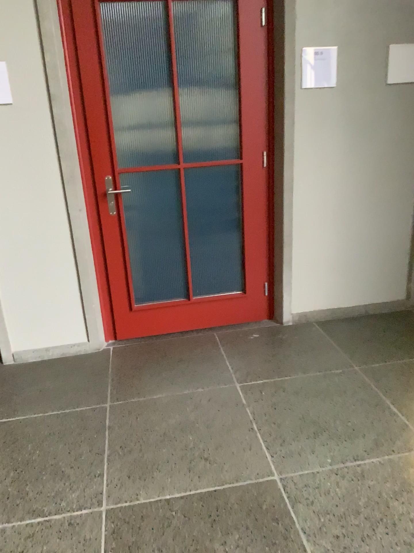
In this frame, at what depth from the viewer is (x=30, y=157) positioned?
254cm

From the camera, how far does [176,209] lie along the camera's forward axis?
2.85 meters

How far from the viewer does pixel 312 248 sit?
120 inches

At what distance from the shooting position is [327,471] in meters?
1.86

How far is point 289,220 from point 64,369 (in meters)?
1.66

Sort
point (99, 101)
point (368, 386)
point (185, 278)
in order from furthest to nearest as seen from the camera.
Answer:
point (185, 278) → point (99, 101) → point (368, 386)

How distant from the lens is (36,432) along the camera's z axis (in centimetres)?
219

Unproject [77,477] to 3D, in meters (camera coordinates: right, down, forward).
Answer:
(-0.53, 0.86, 1.90)

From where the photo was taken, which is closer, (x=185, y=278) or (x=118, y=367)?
(x=118, y=367)

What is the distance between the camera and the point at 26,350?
2.87m

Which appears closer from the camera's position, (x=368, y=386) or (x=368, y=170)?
(x=368, y=386)

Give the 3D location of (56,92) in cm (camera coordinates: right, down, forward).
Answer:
(-81, -96, 249)

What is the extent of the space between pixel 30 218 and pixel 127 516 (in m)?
1.69

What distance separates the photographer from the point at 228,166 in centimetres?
284

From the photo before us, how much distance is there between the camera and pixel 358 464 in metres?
1.88

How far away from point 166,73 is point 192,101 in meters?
0.21

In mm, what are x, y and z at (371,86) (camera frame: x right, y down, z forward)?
(998, -1112, 2781)

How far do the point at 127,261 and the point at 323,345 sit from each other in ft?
4.36

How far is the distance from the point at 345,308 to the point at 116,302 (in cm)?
158

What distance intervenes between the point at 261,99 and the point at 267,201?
0.61m

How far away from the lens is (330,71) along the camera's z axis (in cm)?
270

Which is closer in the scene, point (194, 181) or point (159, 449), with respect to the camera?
point (159, 449)

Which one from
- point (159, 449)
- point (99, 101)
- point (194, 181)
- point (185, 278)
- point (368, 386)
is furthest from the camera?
point (185, 278)
